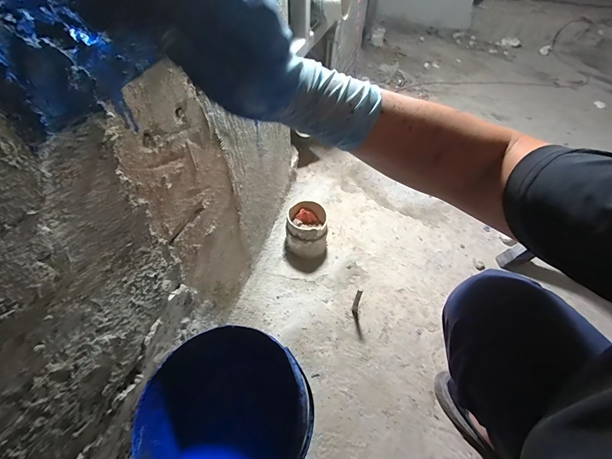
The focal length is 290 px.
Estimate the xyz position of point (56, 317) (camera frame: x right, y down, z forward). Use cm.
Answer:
(-21.8, 7.6, 25.7)

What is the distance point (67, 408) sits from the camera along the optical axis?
28.8 cm

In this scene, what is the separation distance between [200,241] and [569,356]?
0.482 m

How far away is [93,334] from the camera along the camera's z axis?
300 millimetres

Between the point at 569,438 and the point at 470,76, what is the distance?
2.012m

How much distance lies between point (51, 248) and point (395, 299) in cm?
71.4

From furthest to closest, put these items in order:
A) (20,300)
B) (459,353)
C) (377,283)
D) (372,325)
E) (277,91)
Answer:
(377,283), (372,325), (459,353), (20,300), (277,91)

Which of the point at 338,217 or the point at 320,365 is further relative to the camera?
the point at 338,217

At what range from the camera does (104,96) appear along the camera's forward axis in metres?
0.250

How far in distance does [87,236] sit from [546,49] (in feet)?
8.786

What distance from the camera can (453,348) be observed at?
36.8 cm

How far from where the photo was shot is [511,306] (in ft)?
1.112

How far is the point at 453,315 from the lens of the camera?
368 mm

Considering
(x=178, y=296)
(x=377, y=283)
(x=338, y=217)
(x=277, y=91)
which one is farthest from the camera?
(x=338, y=217)

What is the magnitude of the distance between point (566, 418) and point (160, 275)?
0.418 m

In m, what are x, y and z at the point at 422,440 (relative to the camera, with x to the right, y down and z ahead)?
(0.229, 0.414, 0.578)

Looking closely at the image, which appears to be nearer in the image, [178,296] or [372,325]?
[178,296]

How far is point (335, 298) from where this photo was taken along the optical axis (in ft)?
2.512

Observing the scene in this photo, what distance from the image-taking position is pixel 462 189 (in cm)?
28.6

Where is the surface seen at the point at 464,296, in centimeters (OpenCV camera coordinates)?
(19.6, 8.3, 36.4)

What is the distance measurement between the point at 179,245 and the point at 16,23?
0.279m

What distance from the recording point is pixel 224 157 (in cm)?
48.0
